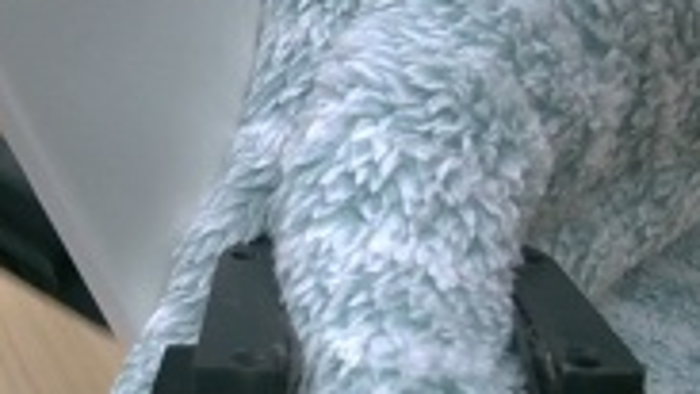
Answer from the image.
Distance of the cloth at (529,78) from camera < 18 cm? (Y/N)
Y

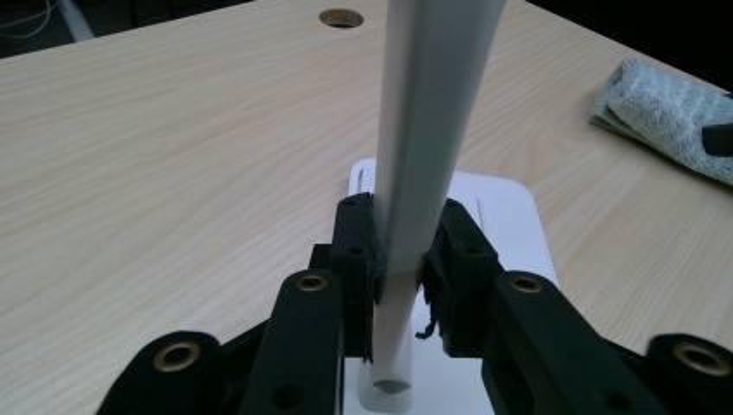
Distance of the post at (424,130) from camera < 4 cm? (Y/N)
N

